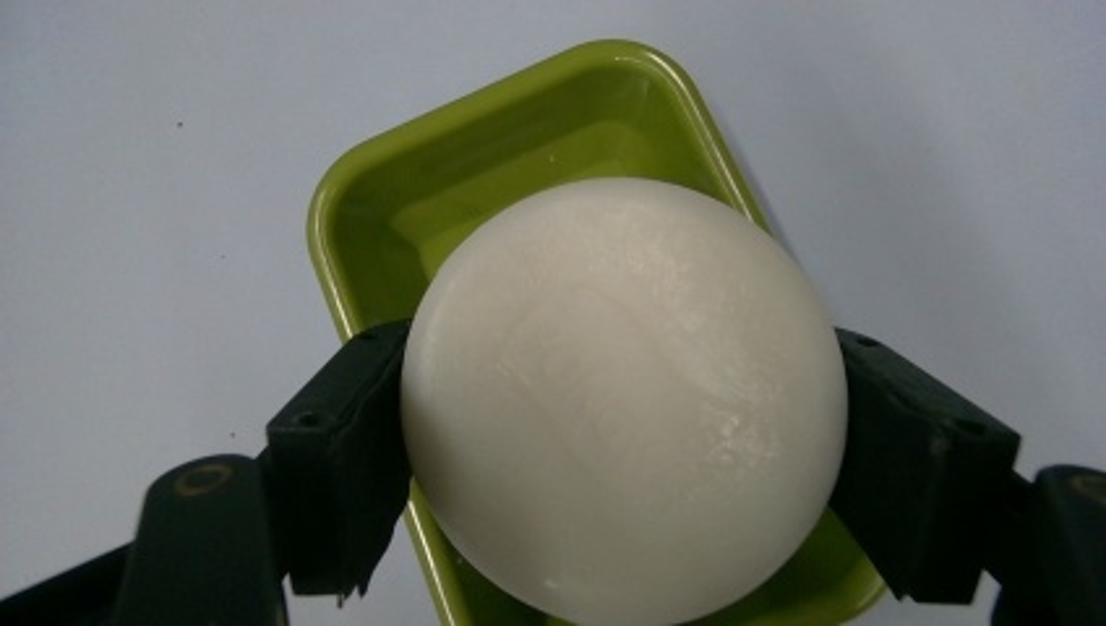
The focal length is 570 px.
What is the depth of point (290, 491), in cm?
6.5
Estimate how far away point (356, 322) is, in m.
0.121
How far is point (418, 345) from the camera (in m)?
0.077
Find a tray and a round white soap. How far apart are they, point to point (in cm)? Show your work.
Tray: at (596, 113), depth ~ 13.6 cm
Round white soap: at (624, 371), depth ~ 7.2 cm
Gap in the image plane ~ 5.5 cm
Depth gap = 13.6 - 7.2 = 6.4 cm
Distance = sqrt(gap in the image plane**2 + depth gap**2) = sqrt(5.5**2 + 6.4**2) = 8.4 cm
